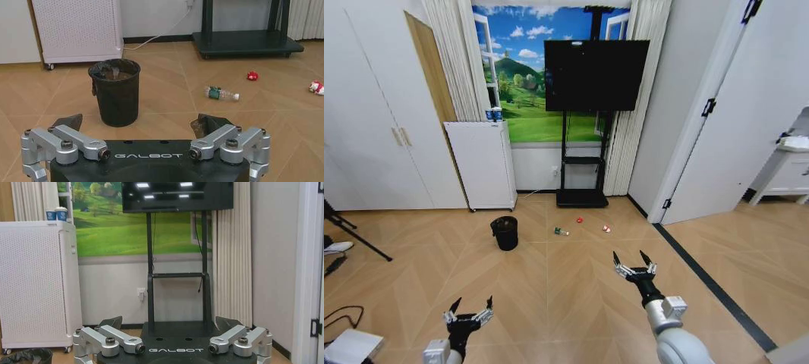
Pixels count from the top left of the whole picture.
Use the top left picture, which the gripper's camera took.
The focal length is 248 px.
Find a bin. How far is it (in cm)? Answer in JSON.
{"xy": [114, 92], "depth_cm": 108.2}
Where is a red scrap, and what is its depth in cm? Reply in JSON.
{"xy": [252, 75], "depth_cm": 147.6}
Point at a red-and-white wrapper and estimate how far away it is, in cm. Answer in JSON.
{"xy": [318, 88], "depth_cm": 129.3}
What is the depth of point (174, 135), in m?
1.105
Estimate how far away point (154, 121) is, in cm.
119.8
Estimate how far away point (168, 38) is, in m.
2.149
